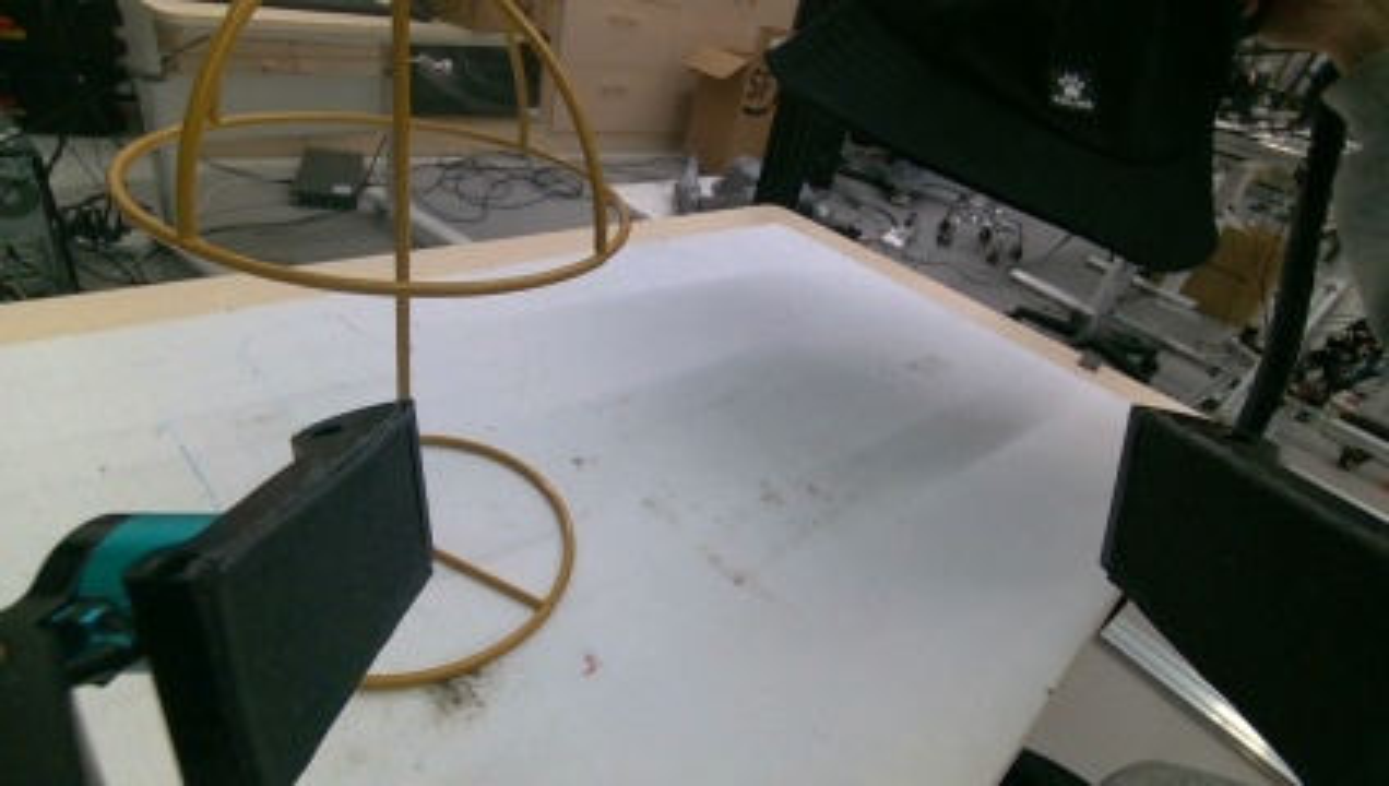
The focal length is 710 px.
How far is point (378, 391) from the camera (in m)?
0.439
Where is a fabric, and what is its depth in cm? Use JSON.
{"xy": [1357, 83], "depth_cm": 42.4}
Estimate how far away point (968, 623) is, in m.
0.379
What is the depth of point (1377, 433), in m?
2.239
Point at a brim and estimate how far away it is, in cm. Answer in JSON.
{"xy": [1135, 204], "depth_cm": 38.6}
